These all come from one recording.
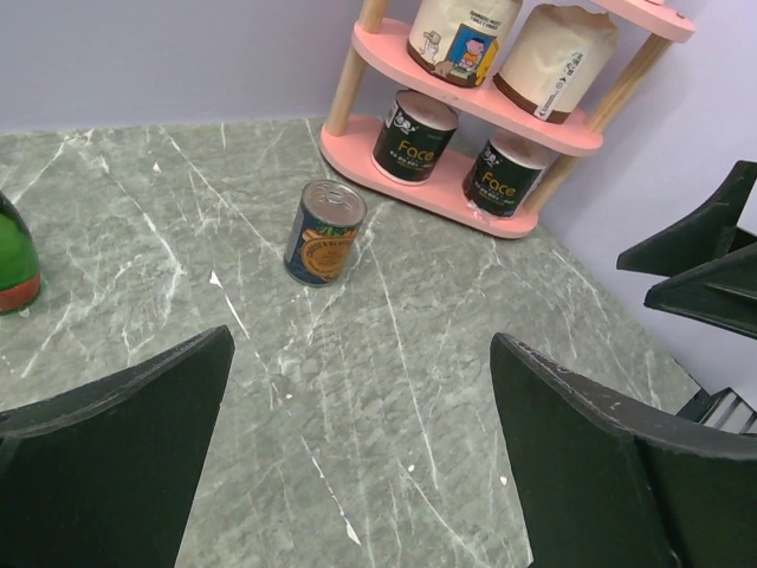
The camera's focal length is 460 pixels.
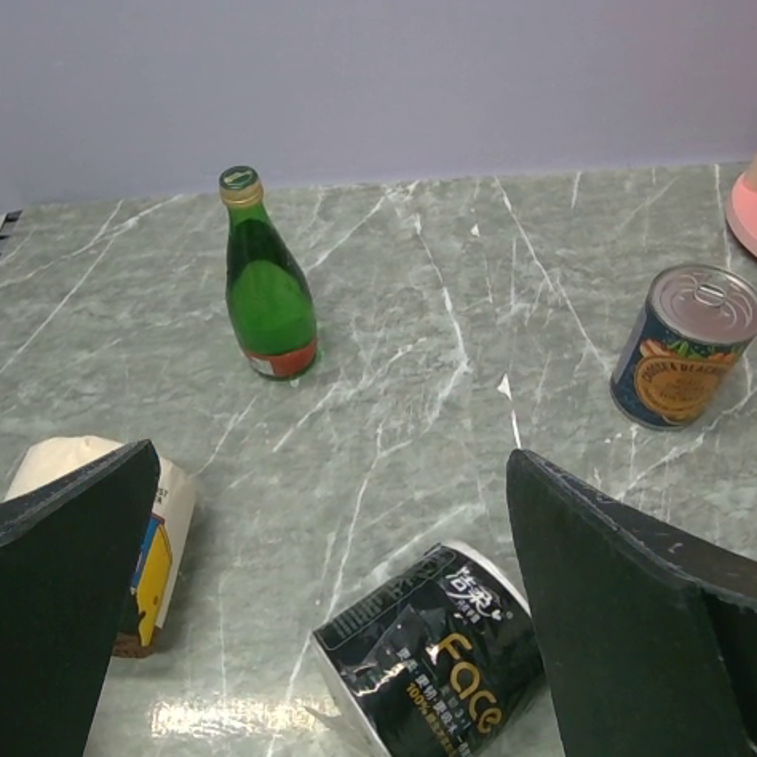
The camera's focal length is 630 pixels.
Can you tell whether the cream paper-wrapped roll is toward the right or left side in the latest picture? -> Left
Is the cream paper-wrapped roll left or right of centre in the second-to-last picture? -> Right
